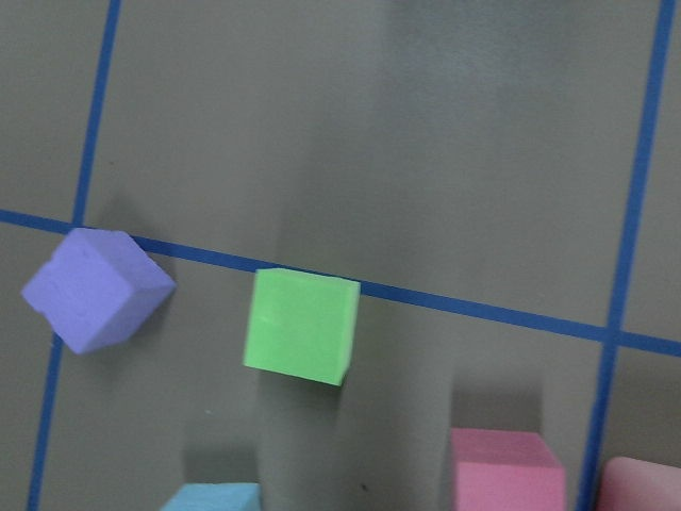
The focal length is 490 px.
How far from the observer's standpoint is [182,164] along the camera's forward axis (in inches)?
14.81

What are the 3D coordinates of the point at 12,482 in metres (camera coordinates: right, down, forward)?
(-0.265, 0.185, 0.394)

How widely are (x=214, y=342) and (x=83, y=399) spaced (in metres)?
0.118

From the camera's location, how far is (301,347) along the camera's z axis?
0.302 metres

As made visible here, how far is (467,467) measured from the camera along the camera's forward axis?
0.941ft

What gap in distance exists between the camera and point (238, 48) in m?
0.370

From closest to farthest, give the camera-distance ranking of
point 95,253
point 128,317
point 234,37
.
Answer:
point 95,253
point 128,317
point 234,37

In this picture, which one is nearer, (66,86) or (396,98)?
(396,98)

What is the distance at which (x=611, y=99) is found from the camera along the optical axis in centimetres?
33.5

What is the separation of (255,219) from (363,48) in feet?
0.486

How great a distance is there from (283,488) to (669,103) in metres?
0.384

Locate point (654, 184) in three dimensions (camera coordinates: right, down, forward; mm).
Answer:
(213, -47, 331)

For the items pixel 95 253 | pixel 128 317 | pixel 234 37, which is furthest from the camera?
pixel 234 37

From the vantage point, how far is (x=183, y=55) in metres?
0.376

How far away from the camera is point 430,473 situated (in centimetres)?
35.0

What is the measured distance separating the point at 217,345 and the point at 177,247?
8.1cm

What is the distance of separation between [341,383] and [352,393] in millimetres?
11

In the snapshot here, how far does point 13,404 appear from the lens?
394 millimetres

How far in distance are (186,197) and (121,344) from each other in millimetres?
125

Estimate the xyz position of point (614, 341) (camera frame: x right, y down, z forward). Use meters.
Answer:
(0.187, 0.060, 0.335)

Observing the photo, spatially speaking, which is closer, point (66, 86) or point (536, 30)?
point (536, 30)

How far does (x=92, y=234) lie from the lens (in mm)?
334

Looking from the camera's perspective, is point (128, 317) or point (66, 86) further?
point (66, 86)
